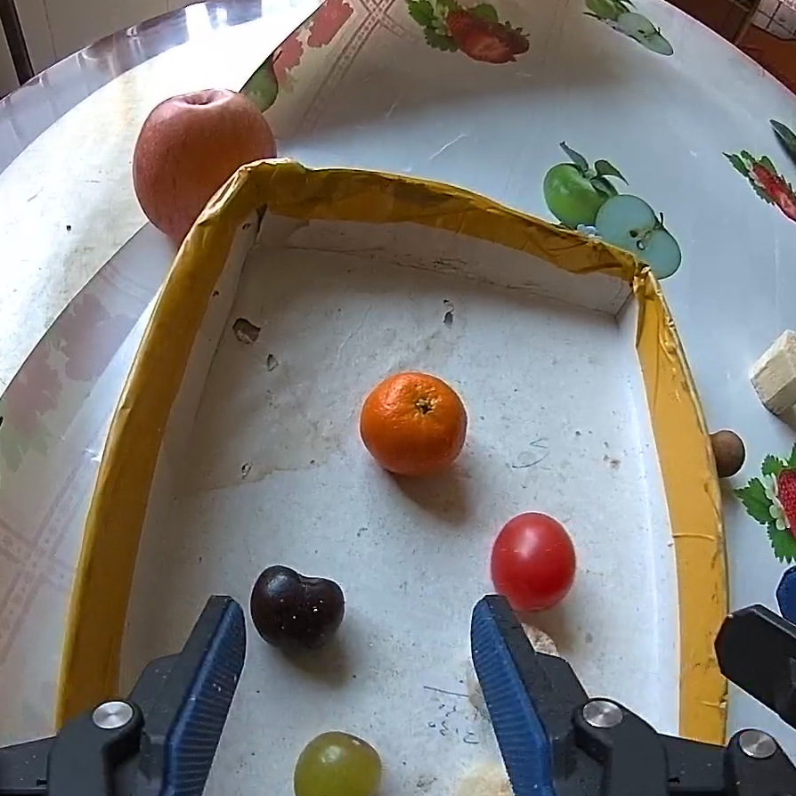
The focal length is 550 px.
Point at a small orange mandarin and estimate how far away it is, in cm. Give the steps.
Pixel: (411, 422)
Endpoints: (359, 424), (467, 424)
Size in pixels = 467 - 359 = 108 px
Real size: about 3.6 cm
Distance = focal length * real size / size in pixels = 550 * 3.6 / 108 = 18.3 cm
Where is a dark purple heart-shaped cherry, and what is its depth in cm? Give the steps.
Pixel: (296, 606)
Endpoints: (250, 596), (339, 624)
Size in pixels = sqrt((339 - 250)^2 + (624 - 596)^2) = 93 px
Real size: about 2.7 cm
Distance = focal length * real size / size in pixels = 550 * 2.7 / 93 = 16.0 cm
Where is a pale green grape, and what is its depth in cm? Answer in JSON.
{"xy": [336, 774], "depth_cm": 13.3}
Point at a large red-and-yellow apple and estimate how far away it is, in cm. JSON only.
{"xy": [199, 154], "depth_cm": 19.4}
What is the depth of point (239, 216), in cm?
19.3
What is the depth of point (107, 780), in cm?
6.1
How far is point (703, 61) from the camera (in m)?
0.318
